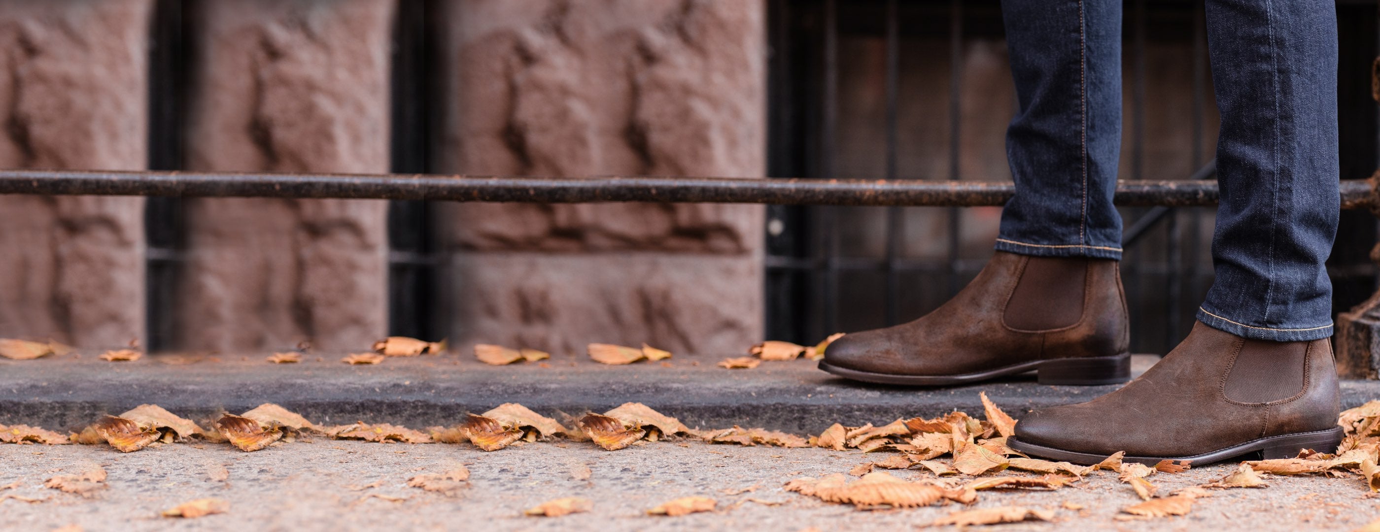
[INFO] depth at the jean cuff seen at (1261, 331) (metres): 1.040
[INFO] the brown suede chelsea boot seen at (1201, 405) longest visible dimension (metres): 0.286
[INFO] the boot sole seen at (1219, 455) length estimate (metres): 0.289
